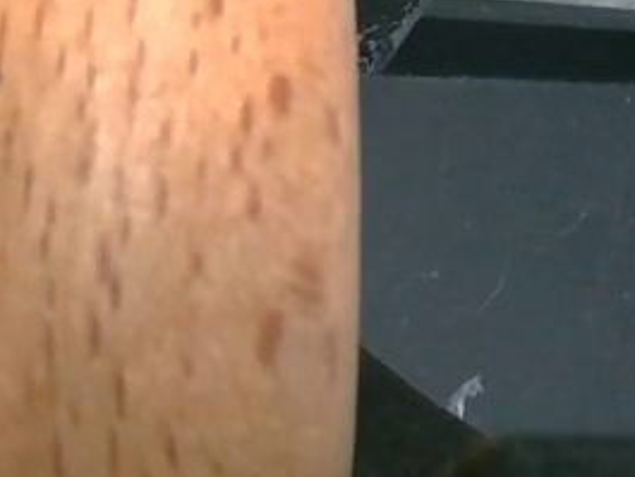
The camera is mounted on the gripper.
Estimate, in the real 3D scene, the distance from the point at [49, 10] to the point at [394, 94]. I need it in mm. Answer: Approximately 232 millimetres.
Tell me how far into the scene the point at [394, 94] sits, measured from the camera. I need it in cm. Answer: 27.5 centimetres, roughly.
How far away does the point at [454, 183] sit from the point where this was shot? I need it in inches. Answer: That's 11.1 inches.
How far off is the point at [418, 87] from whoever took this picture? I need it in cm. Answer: It's roughly 28.0 centimetres from the lens.
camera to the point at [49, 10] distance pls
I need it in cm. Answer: It's roughly 4.7 centimetres from the lens.
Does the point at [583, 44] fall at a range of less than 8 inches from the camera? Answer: No
